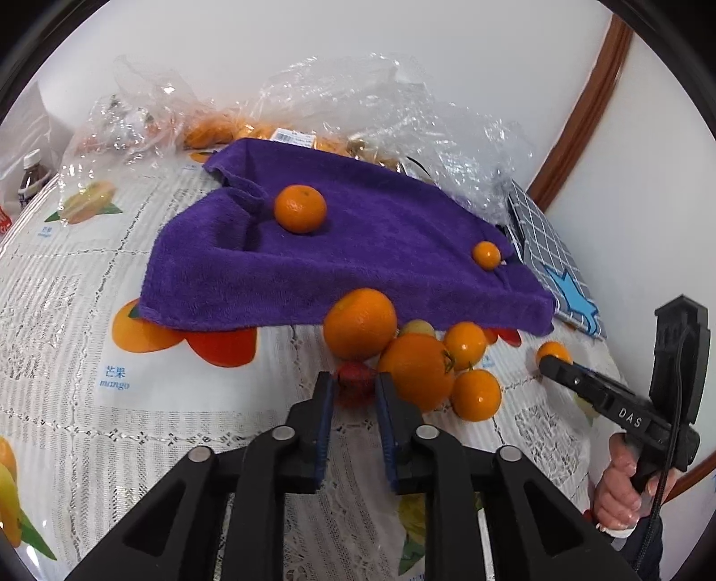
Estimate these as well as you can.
the surface at (x=151, y=471) distance from viewpoint (m): 0.075
estimated depth of the surface at (x=551, y=132) (m): 0.466
depth of the surface at (x=236, y=283) (m): 0.126
the surface at (x=319, y=258) distance from lens (m): 0.195
distance camera to the surface at (x=544, y=354) (m): 0.196
est. distance the surface at (x=249, y=172) to the surface at (x=236, y=283) (m): 0.155
